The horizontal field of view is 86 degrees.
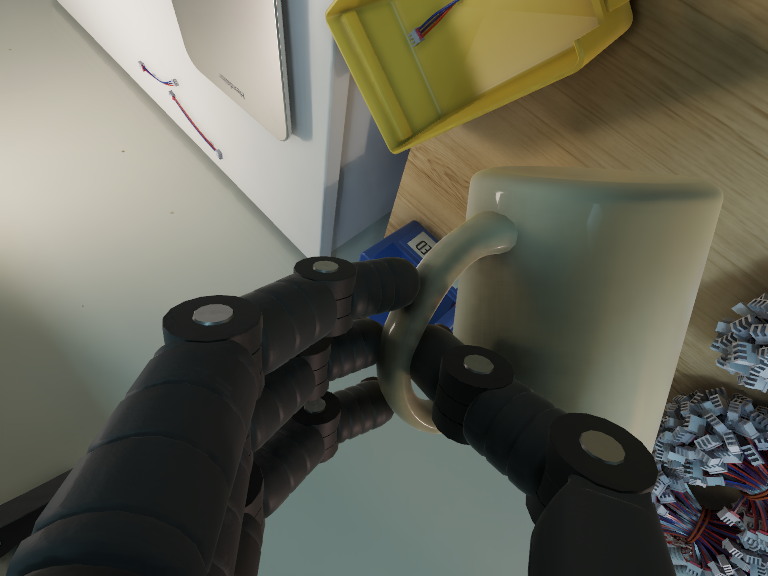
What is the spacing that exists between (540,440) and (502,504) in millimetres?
462

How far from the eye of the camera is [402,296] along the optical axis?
0.113 metres

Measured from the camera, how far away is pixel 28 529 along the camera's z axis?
39.4 cm

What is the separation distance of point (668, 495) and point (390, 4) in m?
0.437

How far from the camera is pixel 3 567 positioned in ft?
1.253

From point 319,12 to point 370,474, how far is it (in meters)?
0.448

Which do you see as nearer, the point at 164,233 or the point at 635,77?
the point at 635,77

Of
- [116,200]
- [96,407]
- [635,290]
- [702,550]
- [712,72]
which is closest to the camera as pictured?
[635,290]

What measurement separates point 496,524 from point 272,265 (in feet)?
1.411

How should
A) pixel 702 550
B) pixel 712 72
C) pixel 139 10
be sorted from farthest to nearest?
pixel 139 10 → pixel 702 550 → pixel 712 72

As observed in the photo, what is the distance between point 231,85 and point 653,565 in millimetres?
455

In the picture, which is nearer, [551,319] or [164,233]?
[551,319]

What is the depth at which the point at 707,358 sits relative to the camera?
0.915 ft

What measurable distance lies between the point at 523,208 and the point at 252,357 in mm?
85

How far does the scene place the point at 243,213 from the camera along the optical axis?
61.0cm

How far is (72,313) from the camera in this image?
500 millimetres

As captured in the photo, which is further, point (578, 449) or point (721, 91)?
point (721, 91)

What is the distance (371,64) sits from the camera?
10.97 inches

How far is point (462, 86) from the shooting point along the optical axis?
0.951 ft

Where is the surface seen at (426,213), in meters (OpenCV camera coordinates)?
(0.042, -0.074, 0.407)

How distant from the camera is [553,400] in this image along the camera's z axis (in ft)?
0.415

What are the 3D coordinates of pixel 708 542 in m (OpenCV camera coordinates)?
(0.260, 0.204, 0.329)

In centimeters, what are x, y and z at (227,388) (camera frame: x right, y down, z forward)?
(-2.4, 1.5, 6.3)
